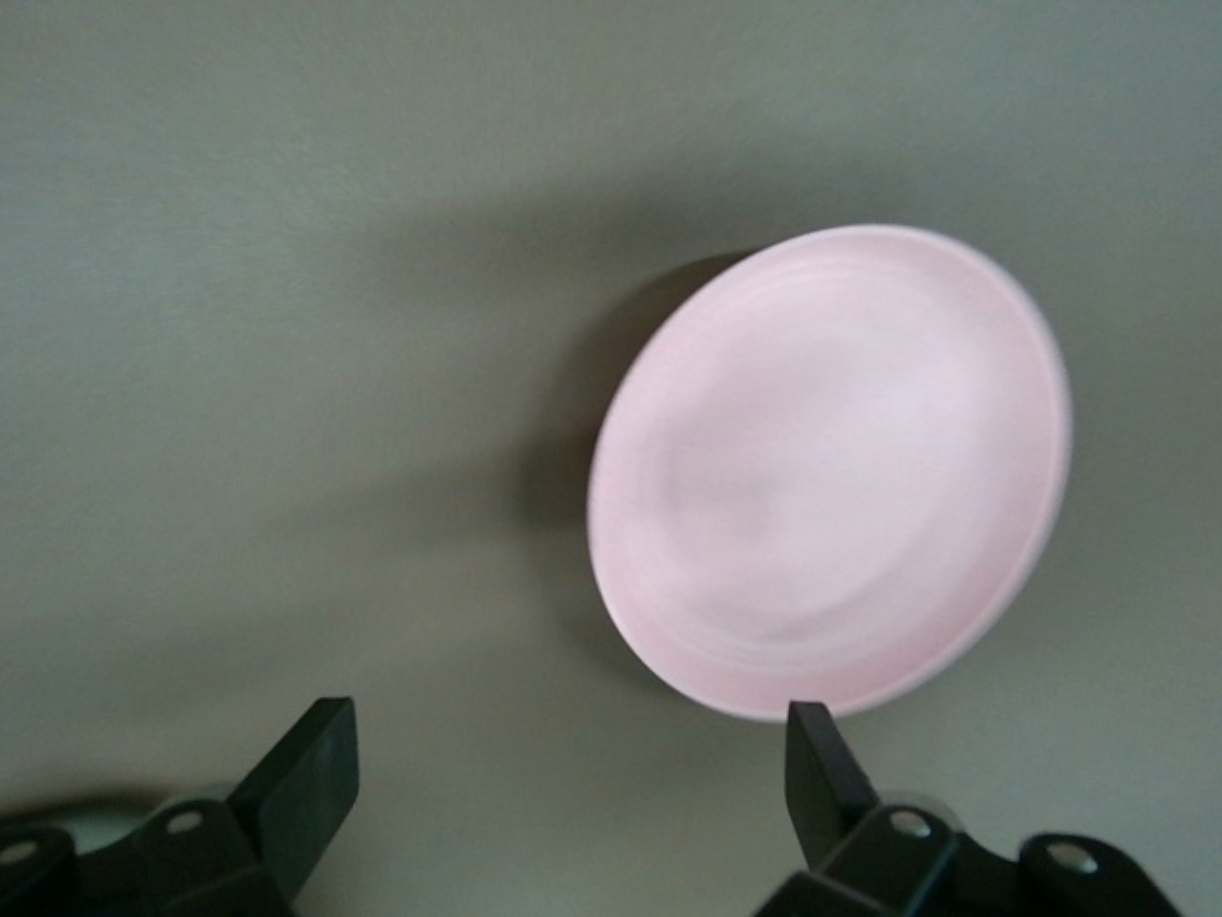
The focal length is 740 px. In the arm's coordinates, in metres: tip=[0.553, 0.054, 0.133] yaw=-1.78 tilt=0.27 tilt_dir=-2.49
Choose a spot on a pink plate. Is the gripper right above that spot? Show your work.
Pink plate: pixel (833, 453)
Where the gripper would land: (522, 545)
Error right in the picture ≈ 0.128 m
Error up in the picture ≈ 0.028 m
Picture right, in the arm's axes = (cos(yaw), sin(yaw)) = (cos(-1.78), sin(-1.78)) = (-0.208, -0.978)
Picture up, in the arm's axes = (-sin(yaw), cos(yaw)) = (0.978, -0.208)
Move = error right × picture right + error up × picture up = 0.128 × (-0.208, -0.978) + 0.028 × (0.978, -0.208) = (0.001, -0.131) m
Target = tip + move = (0.553, 0.054) + (0.001, -0.131) = (0.554, -0.077) m
Length of the move = √(0.001² + (-0.131)²) = 0.131 m
Lined up (within 0.02 m)? 0.131 ≥ 0.02, so no
